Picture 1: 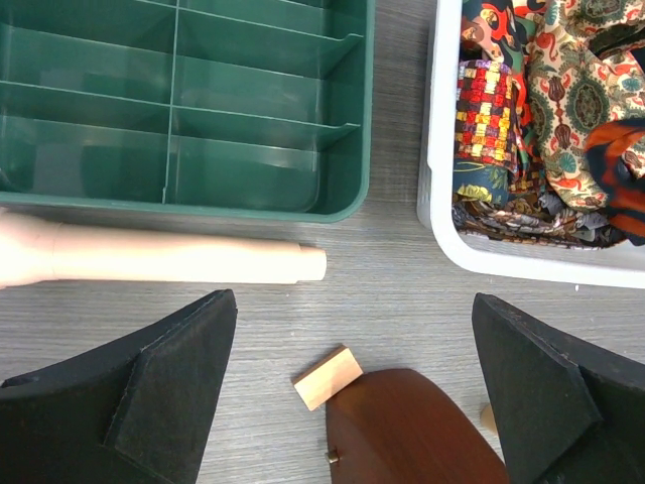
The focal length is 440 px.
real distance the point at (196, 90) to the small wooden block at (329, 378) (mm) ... 237
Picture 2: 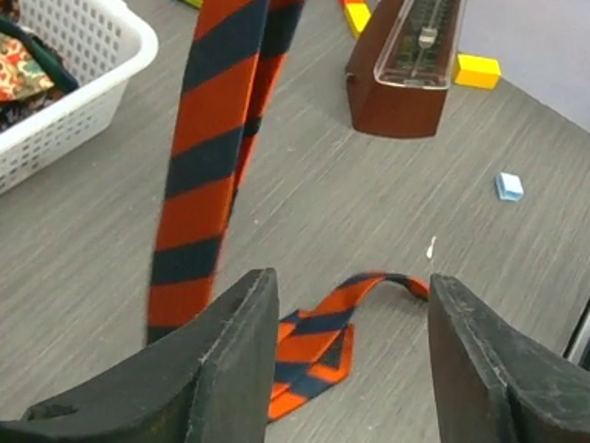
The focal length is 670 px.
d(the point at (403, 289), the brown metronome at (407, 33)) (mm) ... 240
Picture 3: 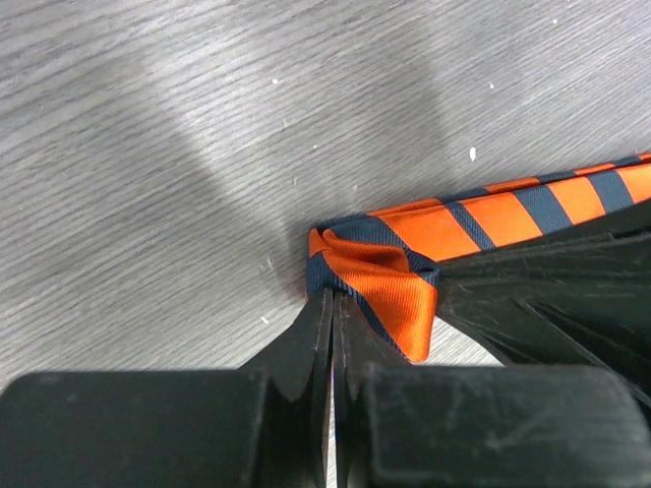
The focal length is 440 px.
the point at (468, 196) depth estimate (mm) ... 197
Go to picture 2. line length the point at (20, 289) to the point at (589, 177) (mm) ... 581
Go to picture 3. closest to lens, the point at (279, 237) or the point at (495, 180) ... point at (279, 237)
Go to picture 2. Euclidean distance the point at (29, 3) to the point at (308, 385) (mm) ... 429
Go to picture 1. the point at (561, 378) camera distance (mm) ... 79
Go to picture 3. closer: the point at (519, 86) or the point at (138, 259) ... point at (138, 259)
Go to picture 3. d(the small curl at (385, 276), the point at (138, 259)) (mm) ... 78
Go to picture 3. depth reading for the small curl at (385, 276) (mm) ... 141
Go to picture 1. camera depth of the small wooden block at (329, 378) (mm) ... 335
